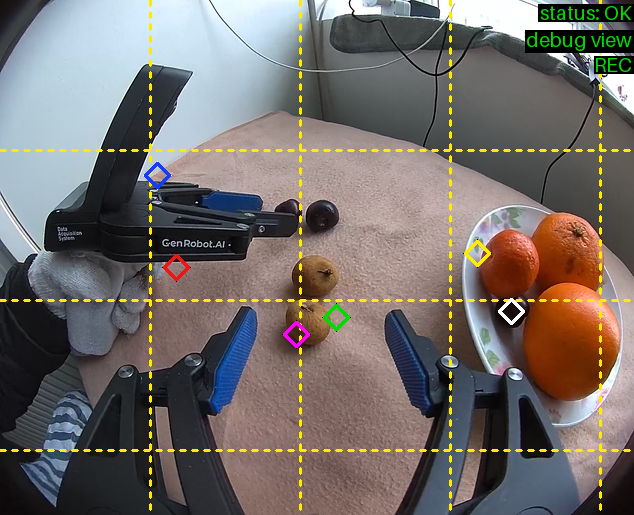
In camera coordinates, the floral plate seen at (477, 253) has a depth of 138 mm.
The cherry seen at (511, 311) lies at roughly 113 mm from the camera.
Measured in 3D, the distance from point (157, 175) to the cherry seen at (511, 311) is 441 mm.
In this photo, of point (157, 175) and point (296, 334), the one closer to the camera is point (296, 334).
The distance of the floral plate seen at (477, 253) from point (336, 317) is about 104 mm.
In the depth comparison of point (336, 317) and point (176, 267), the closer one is point (336, 317).
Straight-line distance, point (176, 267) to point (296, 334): 133 mm.
